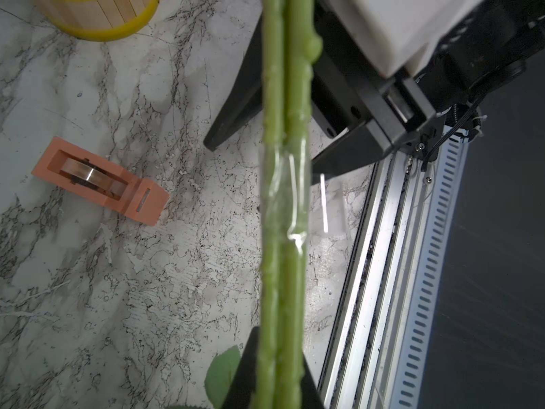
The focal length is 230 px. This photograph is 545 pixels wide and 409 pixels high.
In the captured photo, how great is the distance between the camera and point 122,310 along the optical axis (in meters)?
0.260

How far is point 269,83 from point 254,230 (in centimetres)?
25.5

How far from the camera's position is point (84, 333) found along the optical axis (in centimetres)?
25.0

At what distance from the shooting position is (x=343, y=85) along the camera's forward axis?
4.41 inches

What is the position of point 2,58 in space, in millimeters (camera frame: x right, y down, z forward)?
(-342, -172, 285)

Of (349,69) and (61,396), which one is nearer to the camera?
(349,69)

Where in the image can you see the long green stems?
(286, 276)

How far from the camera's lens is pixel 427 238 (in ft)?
1.136

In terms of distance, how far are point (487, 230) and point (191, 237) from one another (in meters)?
0.451

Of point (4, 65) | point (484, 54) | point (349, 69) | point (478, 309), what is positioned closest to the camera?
point (349, 69)

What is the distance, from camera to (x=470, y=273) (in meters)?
0.351

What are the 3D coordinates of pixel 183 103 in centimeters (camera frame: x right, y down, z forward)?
(-12.4, -13.0, 31.7)

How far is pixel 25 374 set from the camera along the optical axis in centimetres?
23.4

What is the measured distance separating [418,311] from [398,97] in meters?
0.313

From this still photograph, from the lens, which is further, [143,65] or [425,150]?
[425,150]

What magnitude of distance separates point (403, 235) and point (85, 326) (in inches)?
16.65

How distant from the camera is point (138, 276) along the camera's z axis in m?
0.269

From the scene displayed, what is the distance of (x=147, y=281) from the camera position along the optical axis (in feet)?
0.887
